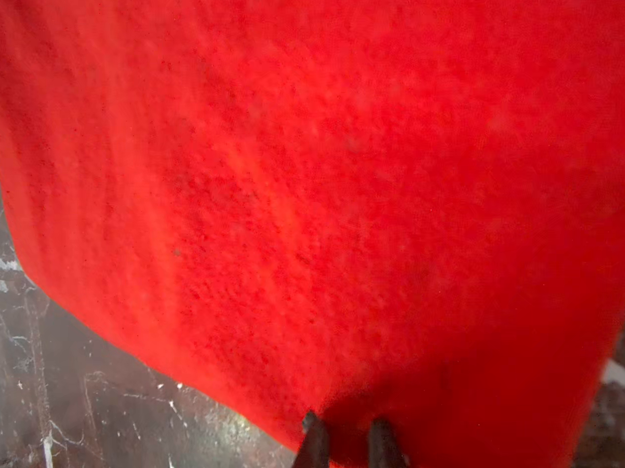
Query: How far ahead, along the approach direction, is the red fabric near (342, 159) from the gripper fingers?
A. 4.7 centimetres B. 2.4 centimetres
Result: B. 2.4 centimetres
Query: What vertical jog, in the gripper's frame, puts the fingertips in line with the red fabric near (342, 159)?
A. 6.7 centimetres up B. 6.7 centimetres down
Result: A. 6.7 centimetres up
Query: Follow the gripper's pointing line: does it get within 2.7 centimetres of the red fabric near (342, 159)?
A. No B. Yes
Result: A. No
